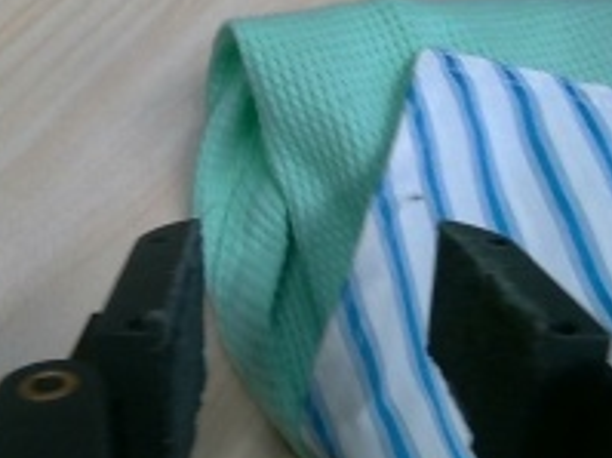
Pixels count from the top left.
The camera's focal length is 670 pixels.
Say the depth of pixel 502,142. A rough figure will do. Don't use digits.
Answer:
fourteen centimetres
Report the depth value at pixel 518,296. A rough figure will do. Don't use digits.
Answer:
eight centimetres
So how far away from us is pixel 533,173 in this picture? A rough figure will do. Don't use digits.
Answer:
fourteen centimetres
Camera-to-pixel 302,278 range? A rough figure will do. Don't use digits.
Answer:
fourteen centimetres
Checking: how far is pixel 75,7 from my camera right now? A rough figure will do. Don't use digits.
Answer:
seventeen centimetres
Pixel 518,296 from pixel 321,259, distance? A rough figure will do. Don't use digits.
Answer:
six centimetres
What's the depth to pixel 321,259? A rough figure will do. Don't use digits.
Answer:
thirteen centimetres
